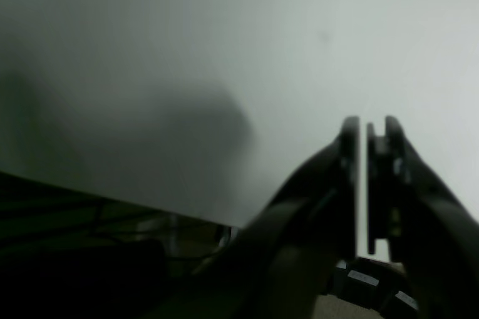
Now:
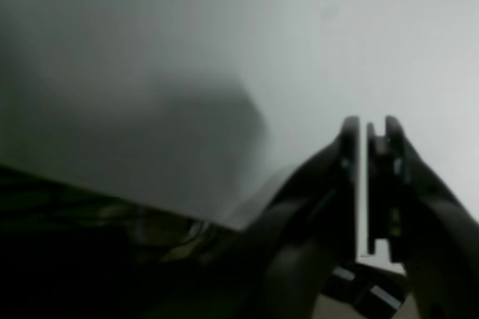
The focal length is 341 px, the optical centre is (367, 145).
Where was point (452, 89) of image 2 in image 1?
[437, 98]
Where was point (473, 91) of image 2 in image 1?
[456, 99]
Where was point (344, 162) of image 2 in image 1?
on the gripper
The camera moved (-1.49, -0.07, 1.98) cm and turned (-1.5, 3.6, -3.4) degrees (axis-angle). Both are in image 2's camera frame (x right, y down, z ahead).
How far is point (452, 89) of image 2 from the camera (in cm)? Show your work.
Match in image 1: (437, 98)
Lens distortion: small
Without the rotation = (437, 98) rotated by (1.5, -3.6, 3.4) degrees = (418, 93)
Parallax in x = 418 - 452 = -34 px
Pixels from centre = 418 - 367 = 51 px
Depth = (focal length · move right - pixels from centre · move ahead) / parallax = (341 · (-1.49) - 51 · 1.98) / (-34) = (-508.09 - 100.98) / (-34) = -609.07 / (-34) = 17.9 cm
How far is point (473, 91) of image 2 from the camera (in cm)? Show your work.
Match in image 1: (456, 99)
Lens distortion: small
Without the rotation = (456, 99) rotated by (1.5, -3.6, 3.4) degrees = (437, 95)
Parallax in x = 437 - 473 = -36 px
Pixels from centre = 437 - 367 = 70 px
Depth = (focal length · move right - pixels from centre · move ahead) / parallax = (341 · (-1.49) - 70 · 1.98) / (-36) = (-508.09 - 138.6) / (-36) = -646.69 / (-36) = 18.0 cm
